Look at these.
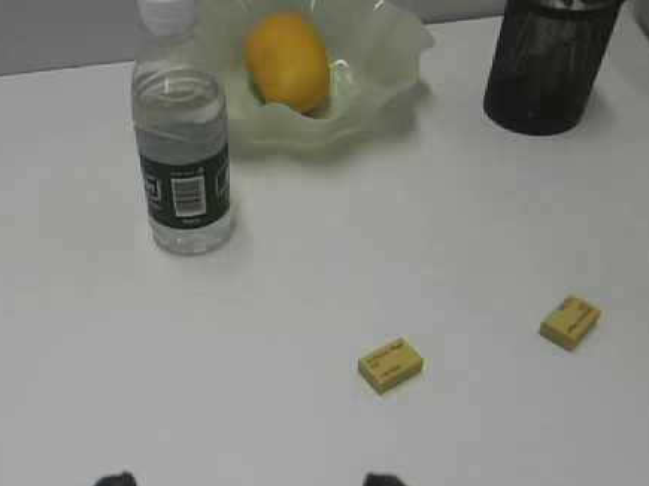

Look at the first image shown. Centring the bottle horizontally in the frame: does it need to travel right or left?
right
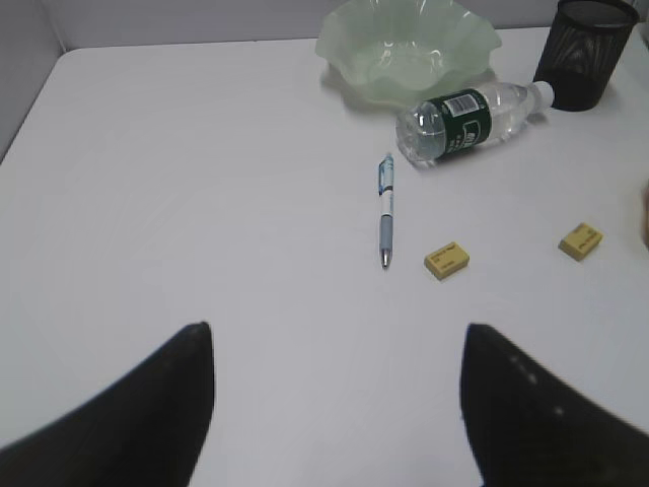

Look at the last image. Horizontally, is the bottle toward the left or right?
right
